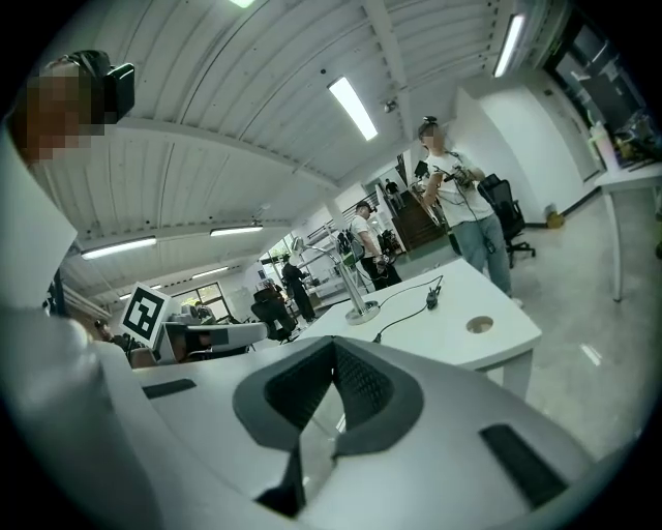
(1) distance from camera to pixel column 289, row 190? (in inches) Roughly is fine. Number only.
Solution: 125
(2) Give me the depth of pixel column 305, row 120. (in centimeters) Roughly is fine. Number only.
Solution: 166
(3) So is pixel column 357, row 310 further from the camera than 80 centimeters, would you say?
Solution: no
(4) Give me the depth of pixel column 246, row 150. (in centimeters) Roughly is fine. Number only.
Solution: 155
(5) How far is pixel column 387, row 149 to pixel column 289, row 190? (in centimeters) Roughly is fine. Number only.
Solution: 240
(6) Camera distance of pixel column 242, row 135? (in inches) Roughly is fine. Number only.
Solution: 57
